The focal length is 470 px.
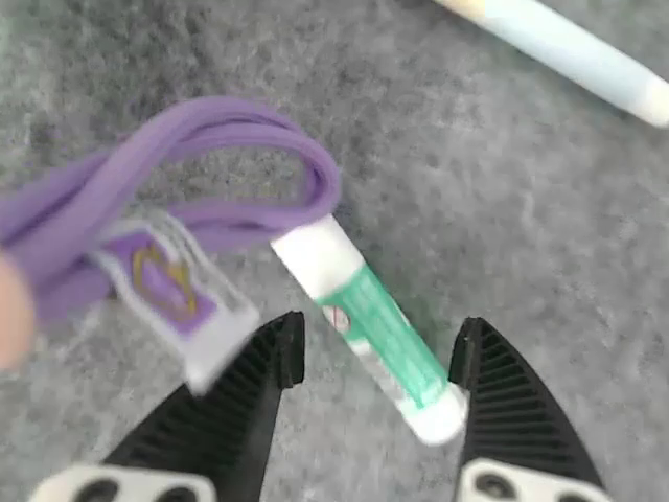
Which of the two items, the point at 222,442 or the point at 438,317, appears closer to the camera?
the point at 222,442

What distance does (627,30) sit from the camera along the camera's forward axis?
0.467ft

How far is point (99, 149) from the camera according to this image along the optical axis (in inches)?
5.64

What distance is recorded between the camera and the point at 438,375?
0.146m

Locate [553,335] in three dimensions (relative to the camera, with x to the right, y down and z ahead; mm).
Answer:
(71, 28, 161)

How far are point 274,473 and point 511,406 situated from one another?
0.107 meters

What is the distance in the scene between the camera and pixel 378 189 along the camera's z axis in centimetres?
14.9

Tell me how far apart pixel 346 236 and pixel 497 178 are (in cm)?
5.2

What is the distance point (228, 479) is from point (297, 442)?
0.095 meters

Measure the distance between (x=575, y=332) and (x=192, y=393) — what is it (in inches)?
5.03

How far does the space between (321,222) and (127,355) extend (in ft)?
0.268

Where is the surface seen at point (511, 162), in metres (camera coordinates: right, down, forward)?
(0.053, -0.028, 0.149)

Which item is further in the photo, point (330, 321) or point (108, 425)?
point (108, 425)

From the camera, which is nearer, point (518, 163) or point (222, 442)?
point (222, 442)

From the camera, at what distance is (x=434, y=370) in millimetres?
145

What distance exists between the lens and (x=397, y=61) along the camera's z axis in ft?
0.463

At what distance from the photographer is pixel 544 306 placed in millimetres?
159

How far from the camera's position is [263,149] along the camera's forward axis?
0.145 m

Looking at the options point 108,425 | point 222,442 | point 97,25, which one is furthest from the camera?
point 108,425

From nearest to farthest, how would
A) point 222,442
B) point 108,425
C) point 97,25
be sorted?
point 222,442
point 97,25
point 108,425

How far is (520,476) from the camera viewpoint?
0.238 ft

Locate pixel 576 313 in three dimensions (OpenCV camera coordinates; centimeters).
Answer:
(7.8, 2.1, 16.0)

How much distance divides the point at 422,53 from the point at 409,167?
0.034 metres
